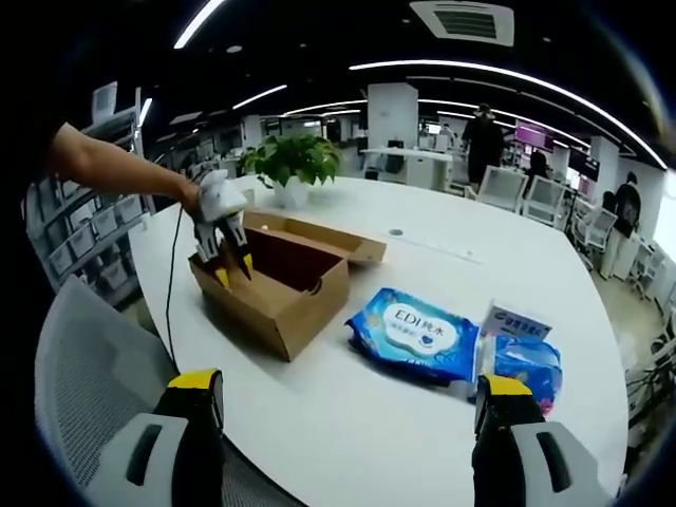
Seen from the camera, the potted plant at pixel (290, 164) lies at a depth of 69.5 centimeters.
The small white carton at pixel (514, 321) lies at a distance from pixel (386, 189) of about 90.5 centimeters.
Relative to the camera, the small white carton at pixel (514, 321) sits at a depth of 26.3 centimeters.
